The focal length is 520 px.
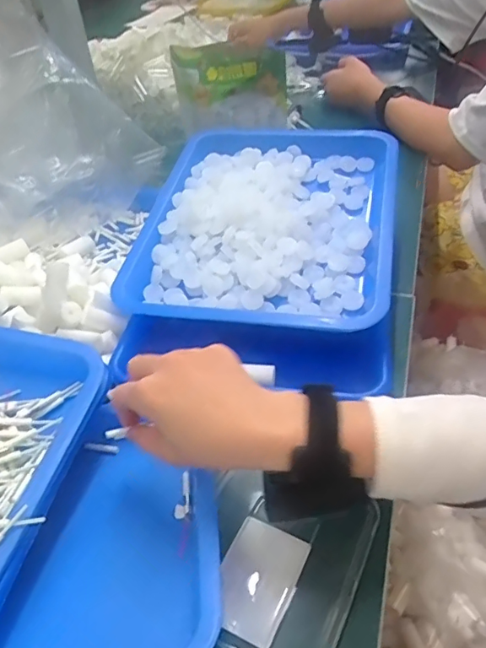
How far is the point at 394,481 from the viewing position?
0.310 metres

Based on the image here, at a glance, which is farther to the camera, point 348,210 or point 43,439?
point 348,210

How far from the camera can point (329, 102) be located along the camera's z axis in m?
0.994

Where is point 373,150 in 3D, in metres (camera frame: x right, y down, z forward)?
(0.156, -0.207, 0.619)

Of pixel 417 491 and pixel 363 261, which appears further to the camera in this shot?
pixel 363 261

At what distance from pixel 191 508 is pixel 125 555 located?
0.053 meters

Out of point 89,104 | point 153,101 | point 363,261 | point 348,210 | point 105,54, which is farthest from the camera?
point 105,54

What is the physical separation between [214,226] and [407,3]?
712 millimetres

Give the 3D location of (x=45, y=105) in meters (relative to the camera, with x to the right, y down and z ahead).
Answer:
(-0.246, -0.271, 0.644)

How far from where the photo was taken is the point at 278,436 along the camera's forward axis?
302 millimetres

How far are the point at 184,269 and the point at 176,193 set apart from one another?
11.3cm

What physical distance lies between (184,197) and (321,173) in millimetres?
171

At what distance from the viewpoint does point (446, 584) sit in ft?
2.184

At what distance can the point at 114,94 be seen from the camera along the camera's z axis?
101.2cm

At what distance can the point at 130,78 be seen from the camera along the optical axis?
1.033 m

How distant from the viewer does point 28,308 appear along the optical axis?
19.91 inches

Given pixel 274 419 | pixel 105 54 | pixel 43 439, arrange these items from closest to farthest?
pixel 274 419 → pixel 43 439 → pixel 105 54

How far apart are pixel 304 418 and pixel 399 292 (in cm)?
29.6

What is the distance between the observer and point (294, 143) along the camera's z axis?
2.119 ft

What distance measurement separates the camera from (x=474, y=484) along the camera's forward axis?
1.001 feet

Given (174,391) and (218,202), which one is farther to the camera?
(218,202)

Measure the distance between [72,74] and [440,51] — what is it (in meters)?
0.836

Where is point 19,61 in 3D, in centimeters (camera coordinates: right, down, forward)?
(-26.2, -30.9, 60.7)
